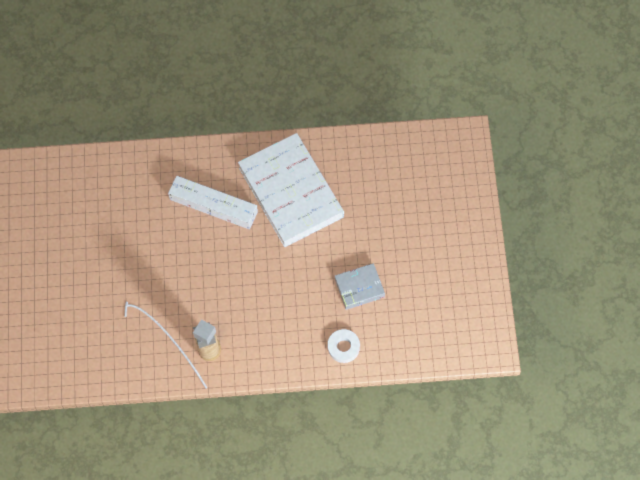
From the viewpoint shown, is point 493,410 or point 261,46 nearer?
point 493,410

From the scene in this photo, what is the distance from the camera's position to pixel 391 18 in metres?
4.44

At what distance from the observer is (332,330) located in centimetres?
316.2

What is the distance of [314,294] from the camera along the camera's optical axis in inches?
125.68

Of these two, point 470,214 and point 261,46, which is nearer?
point 470,214

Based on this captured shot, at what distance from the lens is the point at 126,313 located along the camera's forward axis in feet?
10.42

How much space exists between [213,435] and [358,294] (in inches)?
38.33

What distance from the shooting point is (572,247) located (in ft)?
13.65

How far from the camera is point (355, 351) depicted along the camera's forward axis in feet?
10.25

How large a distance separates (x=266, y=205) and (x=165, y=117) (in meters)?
1.17

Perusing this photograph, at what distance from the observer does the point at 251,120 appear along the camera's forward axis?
14.161 feet

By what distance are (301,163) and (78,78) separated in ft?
4.35

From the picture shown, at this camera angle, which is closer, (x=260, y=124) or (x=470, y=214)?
(x=470, y=214)

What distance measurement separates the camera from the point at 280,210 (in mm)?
3230

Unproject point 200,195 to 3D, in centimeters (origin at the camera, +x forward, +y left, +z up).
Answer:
(323.9, 26.2, 9.8)

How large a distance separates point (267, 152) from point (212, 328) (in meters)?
0.48

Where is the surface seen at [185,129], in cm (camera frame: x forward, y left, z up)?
(430.7, 39.2, 32.2)
